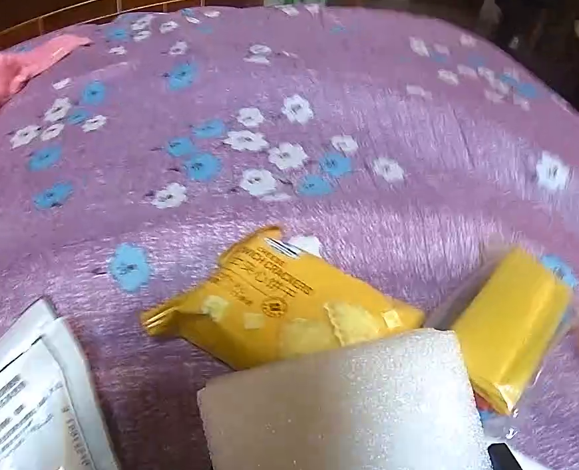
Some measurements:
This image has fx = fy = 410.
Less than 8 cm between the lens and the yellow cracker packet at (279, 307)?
no
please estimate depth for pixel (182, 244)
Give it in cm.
17.3
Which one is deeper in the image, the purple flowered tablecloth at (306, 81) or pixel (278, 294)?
purple flowered tablecloth at (306, 81)
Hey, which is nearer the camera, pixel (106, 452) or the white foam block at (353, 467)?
white foam block at (353, 467)
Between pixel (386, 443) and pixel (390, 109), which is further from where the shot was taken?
pixel (390, 109)
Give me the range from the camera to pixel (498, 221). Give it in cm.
19.8
